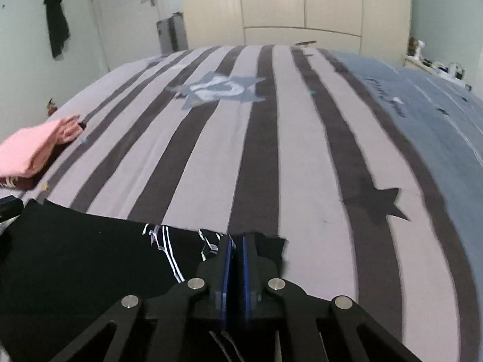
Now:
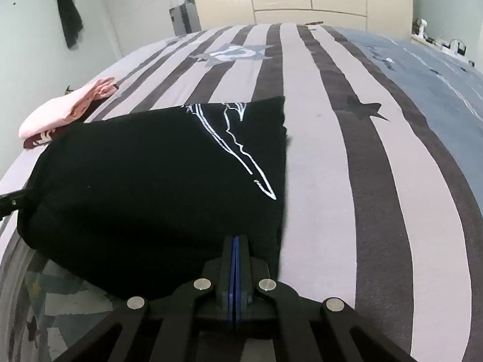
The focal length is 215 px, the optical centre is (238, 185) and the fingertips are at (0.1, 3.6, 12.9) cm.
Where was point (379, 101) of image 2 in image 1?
[397, 183]
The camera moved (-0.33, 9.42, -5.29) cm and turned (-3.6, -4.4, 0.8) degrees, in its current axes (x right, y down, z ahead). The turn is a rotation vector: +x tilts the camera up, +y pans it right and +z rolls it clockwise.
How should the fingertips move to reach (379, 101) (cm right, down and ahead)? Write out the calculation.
Match in image 1: (397, 183)
Lens distortion: too large to triangulate
Estimated depth ~ 22.2 cm
Right of the camera ~ 18.6 cm
Down from the camera ~ -11.1 cm
Offset = (right, down, depth) - fingertips = (18.6, -11.1, 22.2) - (0.1, 3.6, 12.9) = (18.5, -14.7, 9.3) cm
Would the fingertips close on that exact spot? no
